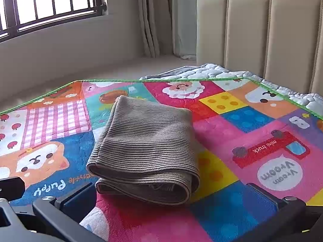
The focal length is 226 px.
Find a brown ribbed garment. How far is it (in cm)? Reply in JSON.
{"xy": [146, 155], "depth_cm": 33.4}
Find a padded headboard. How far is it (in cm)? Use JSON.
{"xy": [301, 30], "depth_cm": 56.6}
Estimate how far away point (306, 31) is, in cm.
55.4
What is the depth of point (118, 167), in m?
0.313
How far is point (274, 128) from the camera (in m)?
0.447
